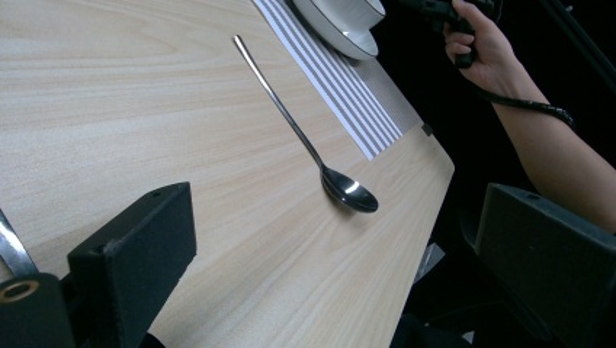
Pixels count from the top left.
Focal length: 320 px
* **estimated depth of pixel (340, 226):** 227 mm
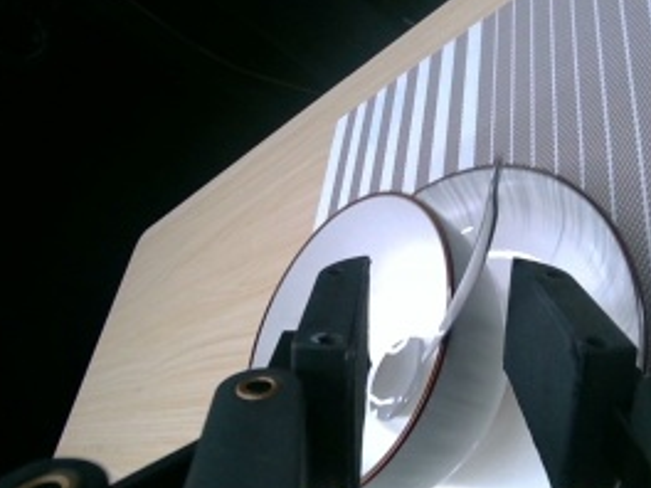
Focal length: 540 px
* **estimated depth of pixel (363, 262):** 112 mm
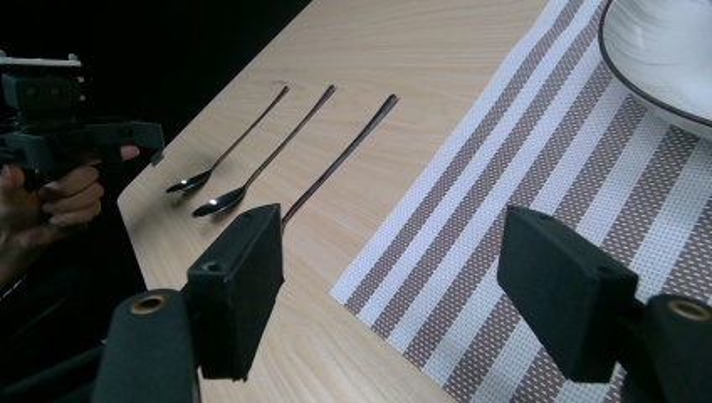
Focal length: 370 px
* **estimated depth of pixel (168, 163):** 518 mm
